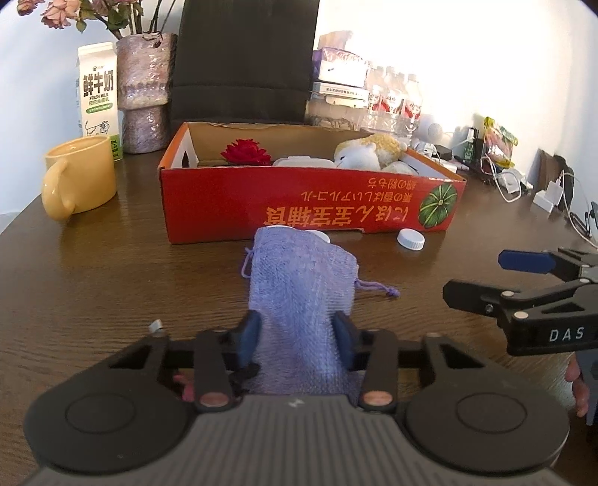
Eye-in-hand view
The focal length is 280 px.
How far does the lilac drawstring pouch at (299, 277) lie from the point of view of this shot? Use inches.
Approximately 6.4 in
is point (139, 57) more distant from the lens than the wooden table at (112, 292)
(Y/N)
Y
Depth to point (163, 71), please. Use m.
Approximately 0.393 m
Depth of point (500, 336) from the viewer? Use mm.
Approximately 181 mm
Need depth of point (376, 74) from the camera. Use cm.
Approximately 55.5 cm
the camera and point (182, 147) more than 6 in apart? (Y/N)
Y
